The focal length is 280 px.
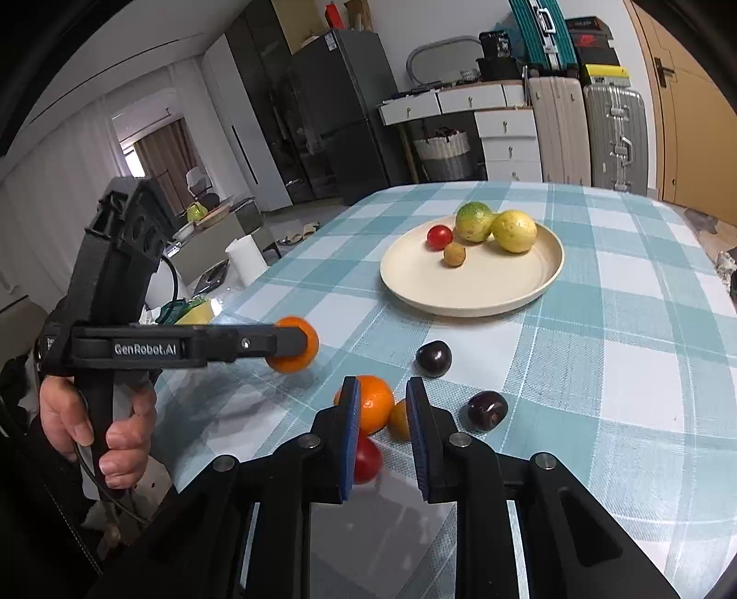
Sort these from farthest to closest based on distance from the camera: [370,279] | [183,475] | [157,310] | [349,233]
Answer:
[157,310] > [349,233] > [370,279] > [183,475]

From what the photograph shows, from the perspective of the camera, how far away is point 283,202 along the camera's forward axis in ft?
9.241

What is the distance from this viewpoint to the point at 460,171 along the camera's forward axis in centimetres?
157.2

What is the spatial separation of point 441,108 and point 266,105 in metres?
1.773

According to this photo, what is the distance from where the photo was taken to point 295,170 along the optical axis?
241.6 cm

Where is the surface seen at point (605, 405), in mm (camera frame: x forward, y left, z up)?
(139, -149, -58)

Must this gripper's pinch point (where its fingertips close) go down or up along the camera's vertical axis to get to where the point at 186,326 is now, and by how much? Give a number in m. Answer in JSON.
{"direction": "up", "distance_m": 0.033}

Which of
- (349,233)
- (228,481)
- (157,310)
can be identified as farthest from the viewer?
(157,310)

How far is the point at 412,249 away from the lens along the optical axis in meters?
0.344

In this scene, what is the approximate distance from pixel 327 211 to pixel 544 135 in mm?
1861

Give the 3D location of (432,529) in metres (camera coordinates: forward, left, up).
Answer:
(0.124, -0.028, -0.116)

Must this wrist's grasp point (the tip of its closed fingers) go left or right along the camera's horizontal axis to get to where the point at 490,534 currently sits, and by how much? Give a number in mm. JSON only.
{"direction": "right", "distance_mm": 22}

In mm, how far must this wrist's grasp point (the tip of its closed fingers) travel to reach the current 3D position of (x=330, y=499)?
66

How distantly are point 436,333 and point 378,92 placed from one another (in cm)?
211.7

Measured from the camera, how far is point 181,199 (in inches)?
137.74

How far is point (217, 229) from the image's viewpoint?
1.055m

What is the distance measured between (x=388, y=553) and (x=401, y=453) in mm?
67

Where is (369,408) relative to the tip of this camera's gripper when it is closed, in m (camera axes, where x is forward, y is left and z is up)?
(0.040, 0.009, -0.019)

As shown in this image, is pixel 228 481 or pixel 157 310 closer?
pixel 228 481

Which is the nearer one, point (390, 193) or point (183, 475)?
point (183, 475)

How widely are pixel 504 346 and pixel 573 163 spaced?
1.537 metres

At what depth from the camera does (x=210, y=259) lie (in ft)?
3.490

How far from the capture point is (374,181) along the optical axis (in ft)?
6.342

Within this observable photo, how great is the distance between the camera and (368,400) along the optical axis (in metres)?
0.172

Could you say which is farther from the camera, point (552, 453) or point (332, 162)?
point (332, 162)

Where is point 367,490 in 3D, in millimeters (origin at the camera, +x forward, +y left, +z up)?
(153, 9, -107)

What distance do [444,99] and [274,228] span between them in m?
1.944
